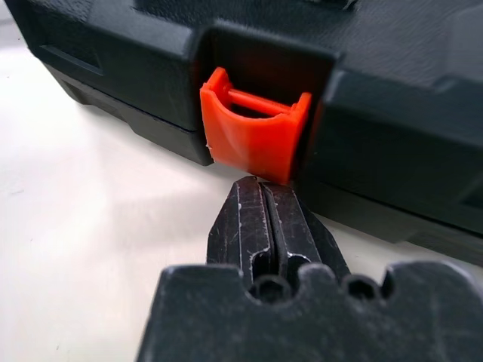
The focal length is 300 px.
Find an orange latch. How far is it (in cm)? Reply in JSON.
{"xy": [255, 137], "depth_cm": 6.9}
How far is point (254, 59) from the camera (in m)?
0.068
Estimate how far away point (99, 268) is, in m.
0.099
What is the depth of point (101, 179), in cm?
11.7
